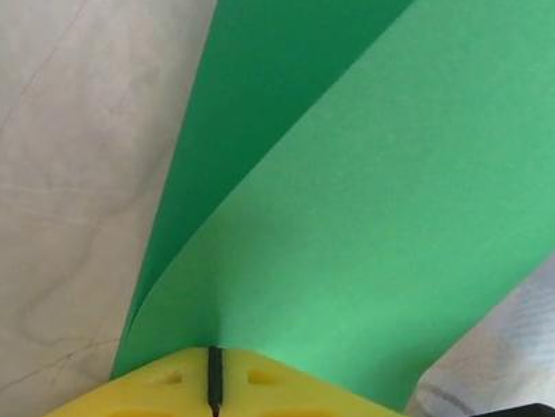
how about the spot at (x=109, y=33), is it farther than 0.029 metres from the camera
Yes.
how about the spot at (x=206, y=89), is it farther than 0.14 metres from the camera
No.
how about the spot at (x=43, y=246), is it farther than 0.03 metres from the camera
Yes.
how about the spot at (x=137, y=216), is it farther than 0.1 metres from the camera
No.
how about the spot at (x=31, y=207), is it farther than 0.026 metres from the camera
Yes.
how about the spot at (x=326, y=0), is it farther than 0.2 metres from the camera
No.
